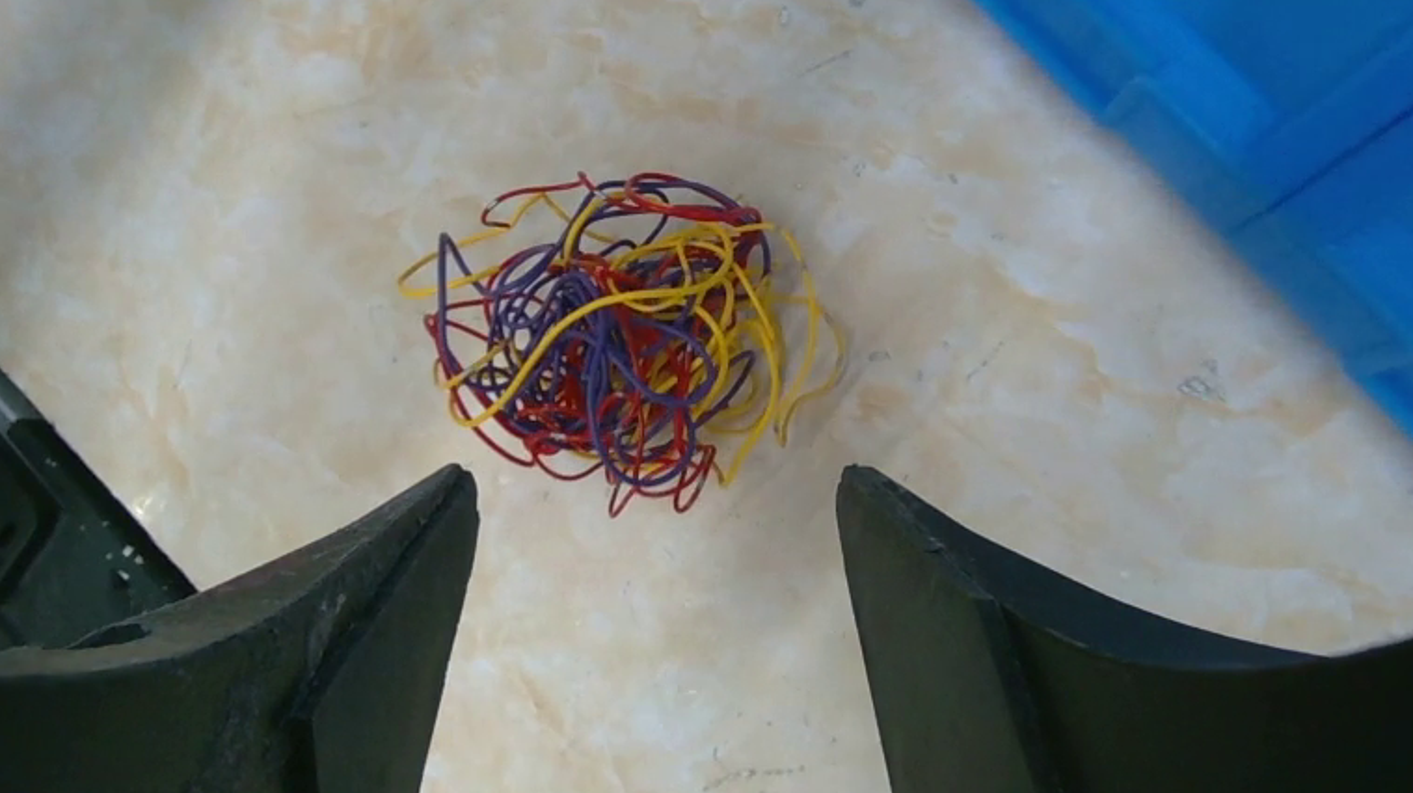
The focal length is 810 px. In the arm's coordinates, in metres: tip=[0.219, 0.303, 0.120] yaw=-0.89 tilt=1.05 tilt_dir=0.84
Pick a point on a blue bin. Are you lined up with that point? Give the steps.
Blue bin: pixel (1253, 38)
Going straight down, the gripper lands at: (756, 486)
Offset right in the image ~ 0.145 m
Offset up in the image ~ 0.123 m
Image right, in the arm's axes = (cos(yaw), sin(yaw)) = (cos(-0.89), sin(-0.89)) = (0.629, -0.777)
Image up, in the arm's axes = (-sin(yaw), cos(yaw)) = (0.777, 0.629)
Move = offset right * image right + offset up * image up = 0.145 * (0.629, -0.777) + 0.123 * (0.777, 0.629) = (0.187, -0.035) m
New position = tip + move = (0.219, 0.303) + (0.187, -0.035) = (0.406, 0.268) m
Length of the move = sqrt(0.187**2 + (-0.035)**2) = 0.190 m
Lined up (within 0.02 m)? 0.190 >= 0.02, so no
